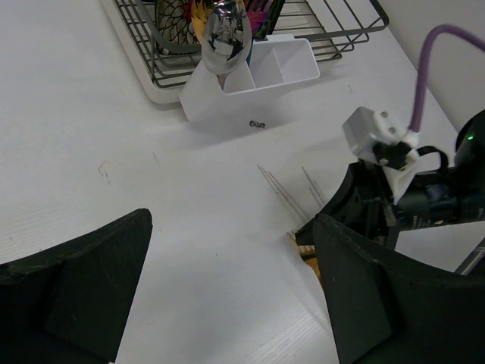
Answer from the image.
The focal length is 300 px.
1. Current distance from fingertips to the silver spoon near (x=225, y=37)? I need it in cm.
Approximately 14.5 cm
2. Is the gripper lined up with the white caddy near (x=267, y=67) to within 3 cm? Reply YES or NO.
NO
3. How far in the gripper's pointing direction does the white caddy near (x=267, y=67) lie beyond the fingertips? I need it in cm.
Approximately 25.1 cm
